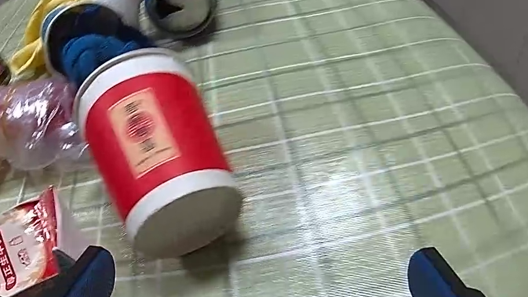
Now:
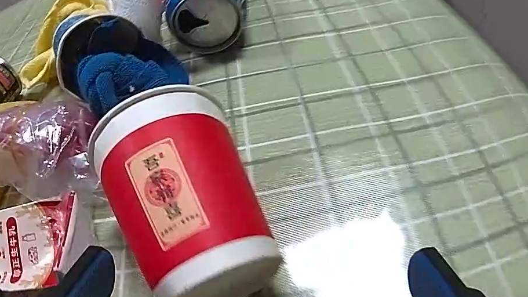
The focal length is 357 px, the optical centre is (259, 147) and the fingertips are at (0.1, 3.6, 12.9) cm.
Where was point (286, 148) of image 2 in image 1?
[251, 113]
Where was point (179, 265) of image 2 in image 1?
[150, 192]
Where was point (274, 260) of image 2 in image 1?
[235, 194]
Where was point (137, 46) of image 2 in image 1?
[117, 30]
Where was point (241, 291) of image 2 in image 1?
[207, 233]
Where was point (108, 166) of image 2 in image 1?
[91, 115]
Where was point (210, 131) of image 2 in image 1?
[178, 86]
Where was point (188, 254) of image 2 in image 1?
[159, 181]
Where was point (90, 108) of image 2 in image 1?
[75, 85]
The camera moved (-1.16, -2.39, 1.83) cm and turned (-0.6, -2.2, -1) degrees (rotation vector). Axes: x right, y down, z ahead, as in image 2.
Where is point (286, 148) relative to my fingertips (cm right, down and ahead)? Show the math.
In image 1: (251, 113)
Lens distortion: small
With the camera's turn undone = (251, 113) rotated by (0.6, 2.2, 1) degrees = (265, 109)
Disparity in y = 109 - 148 = -39 px
Pixels from centre = 109 - 147 = -38 px
Depth = (focal length * move down - pixels from centre * move ahead) / disparity = (357 * (-2.39) - (-38) * 1.83) / (-39) = (-853.23 - (-69.54)) / (-39) = -783.69 / (-39) = 20.1 cm
Right of the camera = (x - centre x) * depth / focal length = (286 - 259) * 20.1 / 357 = 1.5 cm
Down from the camera = (y - centre y) * depth / focal length = (148 - 147) * 20.1 / 357 = 0.1 cm
Offset = (right, down, depth) - fingertips = (1.5, 0.1, 20.1) - (0.1, 3.6, 12.9) = (1.4, -3.5, 7.2) cm
If I closed now, would that point be between the fingertips? no
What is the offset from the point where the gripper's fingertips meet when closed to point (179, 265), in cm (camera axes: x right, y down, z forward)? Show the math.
In image 1: (150, 192)
Lens distortion: small
With the camera's turn undone = (150, 192) rotated by (0.6, 2.2, 1) degrees = (164, 186)
Disparity in y = 186 - 265 = -79 px
Pixels from centre = 186 - 147 = 39 px
Depth = (focal length * move down - pixels from centre * move ahead) / disparity = (357 * (-2.39) - 39 * 1.83) / (-79) = (-853.23 - 71.37) / (-79) = -924.6 / (-79) = 11.7 cm
Right of the camera ~ -2.8 cm
Down from the camera ~ 4.1 cm
Offset = (right, down, depth) - fingertips = (-2.8, 4.1, 11.7) - (0.1, 3.6, 12.9) = (-2.9, 0.5, -1.2) cm
If I closed now, would that point be between the fingertips? maybe
